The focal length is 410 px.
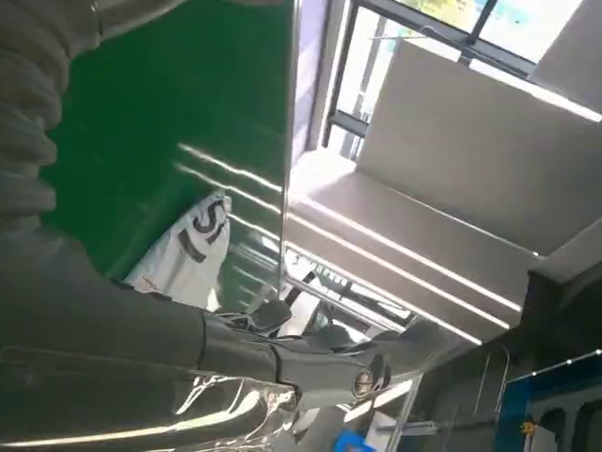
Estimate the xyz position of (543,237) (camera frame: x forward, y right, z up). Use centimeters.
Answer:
(389.9, 244.5, -11.9)

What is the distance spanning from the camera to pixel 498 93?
3082 mm

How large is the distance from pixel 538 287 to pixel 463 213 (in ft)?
3.63

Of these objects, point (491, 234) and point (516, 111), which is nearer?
point (516, 111)

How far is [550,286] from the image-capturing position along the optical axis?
4077 mm

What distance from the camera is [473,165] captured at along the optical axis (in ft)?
12.12

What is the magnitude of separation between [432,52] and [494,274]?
7.501 ft

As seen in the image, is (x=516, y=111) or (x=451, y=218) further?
(x=451, y=218)

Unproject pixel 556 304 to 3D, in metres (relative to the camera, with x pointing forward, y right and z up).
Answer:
(4.006, 2.664, -0.821)

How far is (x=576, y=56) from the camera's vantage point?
102.68 inches

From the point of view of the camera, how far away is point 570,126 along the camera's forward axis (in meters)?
2.96

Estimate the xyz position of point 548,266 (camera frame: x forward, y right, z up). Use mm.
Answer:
(4054, 2607, -431)

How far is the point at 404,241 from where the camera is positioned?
4.20m

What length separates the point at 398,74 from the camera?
11.224ft

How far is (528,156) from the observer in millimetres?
3335

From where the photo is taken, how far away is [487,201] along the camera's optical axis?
3.94 meters

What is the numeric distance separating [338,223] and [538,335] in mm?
2400

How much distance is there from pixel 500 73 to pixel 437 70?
1.594 ft

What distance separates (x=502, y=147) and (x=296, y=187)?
6.882 feet

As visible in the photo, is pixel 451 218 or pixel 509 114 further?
pixel 451 218

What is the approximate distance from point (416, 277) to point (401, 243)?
44.0 cm
